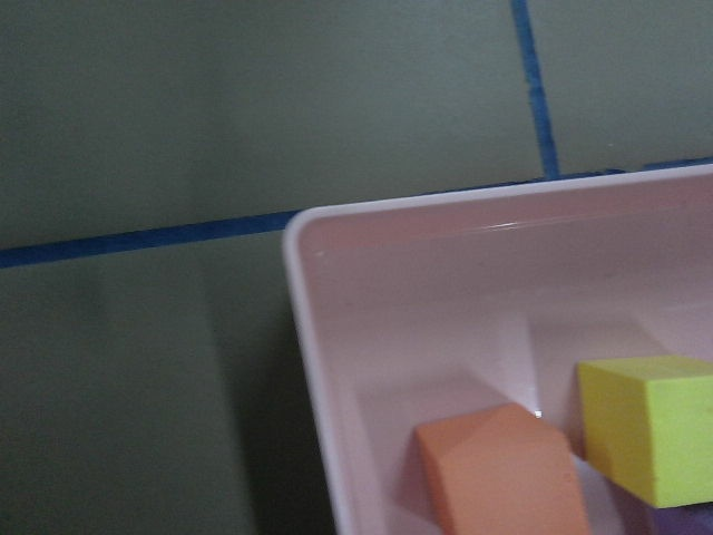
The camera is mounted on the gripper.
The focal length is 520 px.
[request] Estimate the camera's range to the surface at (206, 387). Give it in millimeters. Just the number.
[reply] 283
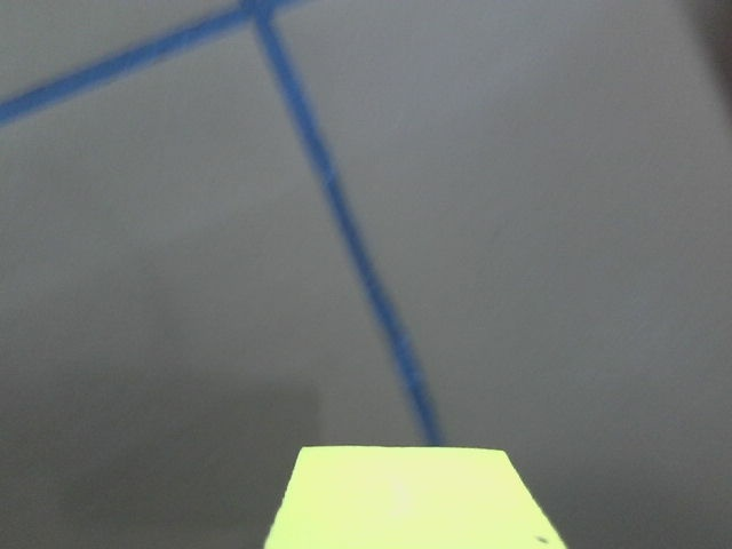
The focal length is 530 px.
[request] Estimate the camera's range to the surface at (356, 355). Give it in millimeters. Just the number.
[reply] 248
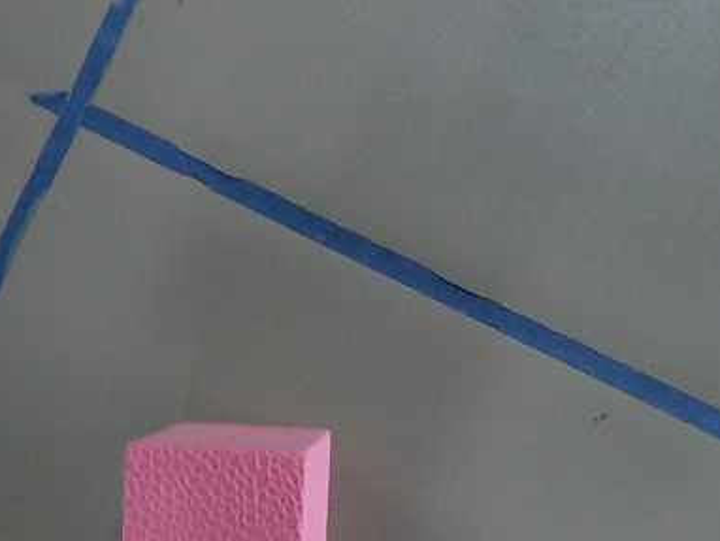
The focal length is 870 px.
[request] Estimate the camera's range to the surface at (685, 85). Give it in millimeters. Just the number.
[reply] 333
